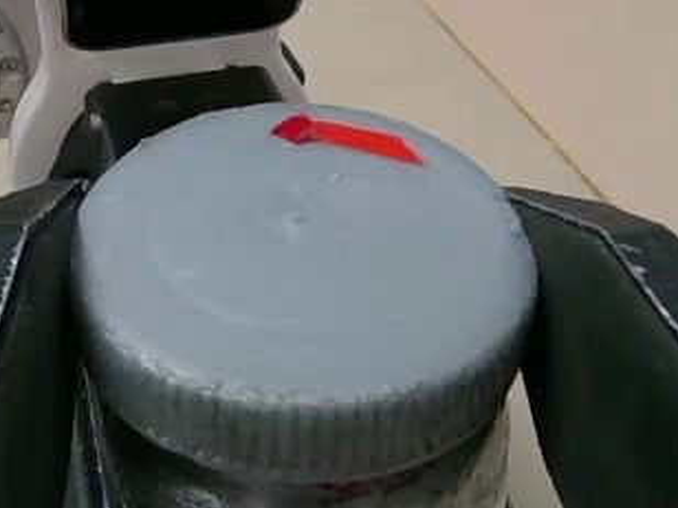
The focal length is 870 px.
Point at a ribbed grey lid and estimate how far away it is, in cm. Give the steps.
Pixel: (304, 313)
Endpoints: (75, 293), (533, 293)
Apparent span = 533 - 75 = 458 px
Physical span ≈ 4.4 cm
Depth = focal length * physical span / apparent span = 870 * 4.4 / 458 = 8.4 cm
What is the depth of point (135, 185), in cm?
9.8
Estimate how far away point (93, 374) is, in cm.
8.4
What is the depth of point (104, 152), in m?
0.154
